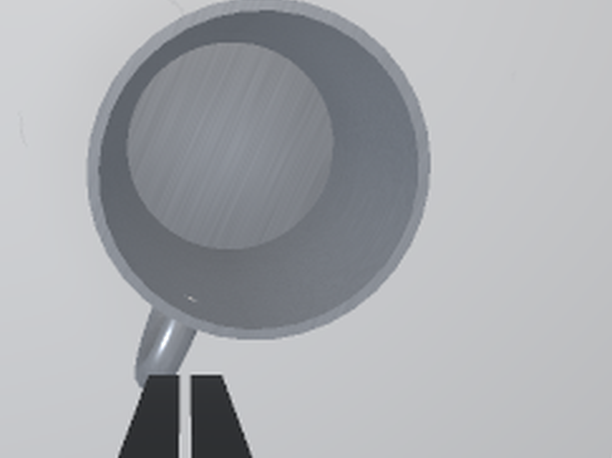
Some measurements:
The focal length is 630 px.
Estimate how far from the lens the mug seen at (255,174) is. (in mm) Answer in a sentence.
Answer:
The distance between the lens and the mug seen at (255,174) is 247mm.
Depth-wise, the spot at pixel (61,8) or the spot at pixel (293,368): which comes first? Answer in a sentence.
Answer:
Depth-wise, of the spot at pixel (61,8) and the spot at pixel (293,368), the nearer is the spot at pixel (61,8).
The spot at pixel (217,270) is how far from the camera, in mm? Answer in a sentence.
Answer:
The distance from the camera to the spot at pixel (217,270) is 217mm.
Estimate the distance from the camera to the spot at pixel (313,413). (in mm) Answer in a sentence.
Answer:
The camera sees the spot at pixel (313,413) at a depth of 277mm.
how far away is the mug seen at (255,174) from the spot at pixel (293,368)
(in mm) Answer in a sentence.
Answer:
Between the spot at pixel (293,368) and the mug seen at (255,174), the distance is 85mm.
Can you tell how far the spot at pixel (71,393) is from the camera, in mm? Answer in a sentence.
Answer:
From the viewpoint of this photo, the spot at pixel (71,393) is 254mm away.
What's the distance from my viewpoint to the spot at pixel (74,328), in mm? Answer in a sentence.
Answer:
In camera coordinates, the spot at pixel (74,328) has a depth of 249mm.
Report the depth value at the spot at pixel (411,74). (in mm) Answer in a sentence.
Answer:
Looking through the camera, the spot at pixel (411,74) is about 255mm away.
